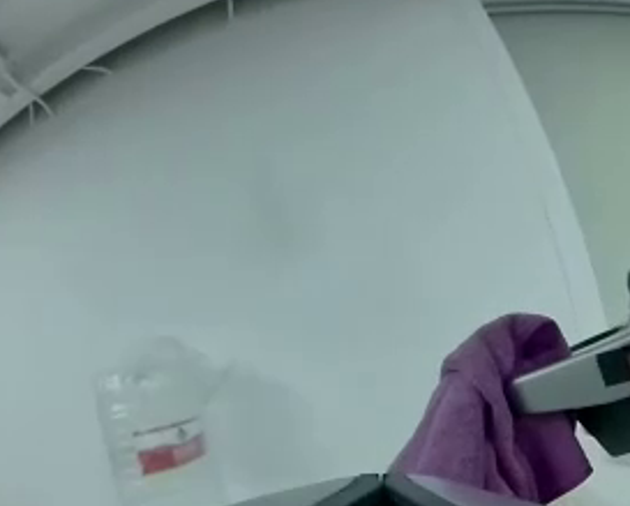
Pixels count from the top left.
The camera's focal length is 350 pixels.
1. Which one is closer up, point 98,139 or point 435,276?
Going with point 435,276.
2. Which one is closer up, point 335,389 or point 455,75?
Going with point 335,389.
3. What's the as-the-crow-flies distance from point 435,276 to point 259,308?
About 55.0 centimeters, straight-line.
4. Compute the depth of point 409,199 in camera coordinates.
The camera is 105.3 centimeters from point 409,199.
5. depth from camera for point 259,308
It's about 109.4 centimeters away.
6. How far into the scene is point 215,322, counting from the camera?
Somewhere near 112.3 centimeters.
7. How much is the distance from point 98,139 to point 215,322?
~107.2 centimeters
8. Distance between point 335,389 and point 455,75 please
Estimated: 114.2 centimeters.
